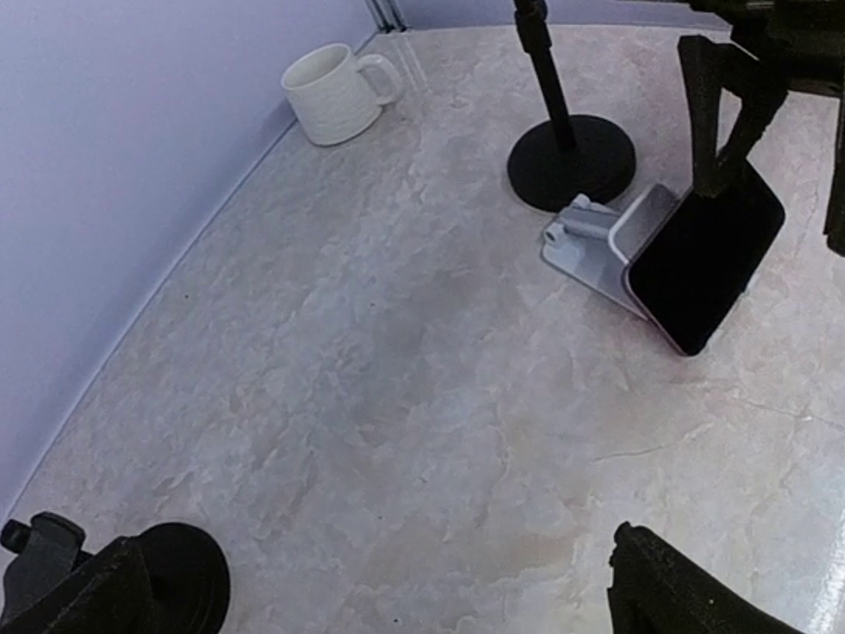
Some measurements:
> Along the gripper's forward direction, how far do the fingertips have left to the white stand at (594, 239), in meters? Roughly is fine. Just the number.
0.29
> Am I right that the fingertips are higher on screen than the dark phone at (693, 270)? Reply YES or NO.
NO.
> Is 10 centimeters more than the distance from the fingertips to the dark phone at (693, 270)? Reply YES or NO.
NO.
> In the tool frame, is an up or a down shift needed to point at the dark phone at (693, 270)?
down
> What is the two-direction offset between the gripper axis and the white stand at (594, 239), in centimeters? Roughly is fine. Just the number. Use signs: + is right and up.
(16, -4)
